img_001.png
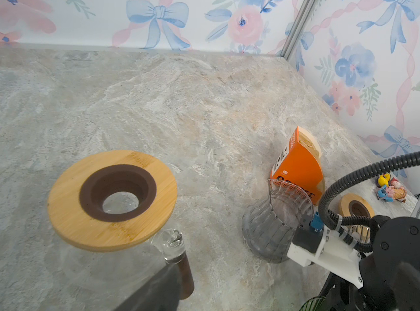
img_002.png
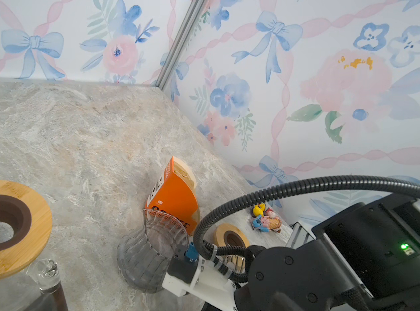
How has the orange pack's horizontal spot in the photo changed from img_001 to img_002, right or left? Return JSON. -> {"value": "left"}
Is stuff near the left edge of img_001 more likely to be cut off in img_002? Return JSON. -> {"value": "yes"}
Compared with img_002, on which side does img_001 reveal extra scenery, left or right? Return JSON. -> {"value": "left"}
